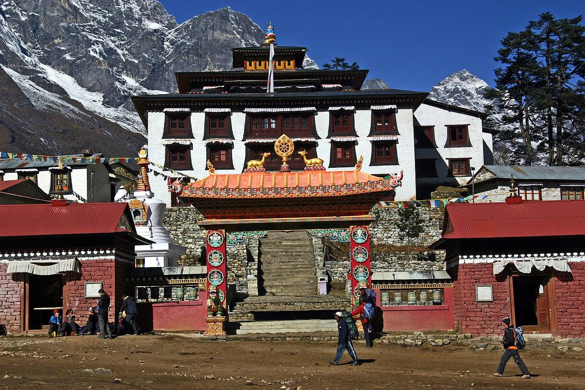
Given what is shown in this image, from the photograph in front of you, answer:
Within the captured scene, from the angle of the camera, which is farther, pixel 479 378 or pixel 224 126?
pixel 224 126

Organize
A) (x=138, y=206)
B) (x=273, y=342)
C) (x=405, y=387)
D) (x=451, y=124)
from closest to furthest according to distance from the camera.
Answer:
(x=405, y=387) → (x=273, y=342) → (x=138, y=206) → (x=451, y=124)

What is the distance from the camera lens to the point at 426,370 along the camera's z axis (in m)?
18.3

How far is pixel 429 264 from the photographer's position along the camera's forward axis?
41.4 meters

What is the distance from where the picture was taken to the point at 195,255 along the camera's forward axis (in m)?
43.2

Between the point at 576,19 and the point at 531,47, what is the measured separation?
4268 millimetres

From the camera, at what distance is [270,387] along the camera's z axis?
1573 cm

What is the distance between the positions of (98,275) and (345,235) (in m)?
8.20

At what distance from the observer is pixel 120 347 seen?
2077 centimetres

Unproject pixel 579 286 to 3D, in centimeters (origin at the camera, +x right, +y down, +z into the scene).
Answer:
(919, 294, 2375)

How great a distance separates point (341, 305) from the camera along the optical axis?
30.0m

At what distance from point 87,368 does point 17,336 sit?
24.5ft

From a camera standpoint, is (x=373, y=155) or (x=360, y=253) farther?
(x=373, y=155)

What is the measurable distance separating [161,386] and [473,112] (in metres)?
50.2

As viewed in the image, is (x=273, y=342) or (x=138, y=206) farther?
(x=138, y=206)

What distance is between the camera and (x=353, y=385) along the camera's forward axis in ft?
52.4

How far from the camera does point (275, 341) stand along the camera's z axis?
2314 cm

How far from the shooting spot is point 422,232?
45.9 m

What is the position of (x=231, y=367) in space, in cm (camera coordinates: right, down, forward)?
(-149, 423, 1816)

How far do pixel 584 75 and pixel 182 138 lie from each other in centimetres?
3546

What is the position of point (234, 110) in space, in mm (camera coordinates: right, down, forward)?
(-4441, -6409, 56562)

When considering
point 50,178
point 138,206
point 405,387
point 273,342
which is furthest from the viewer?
point 50,178

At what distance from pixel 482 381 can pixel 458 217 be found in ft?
27.7
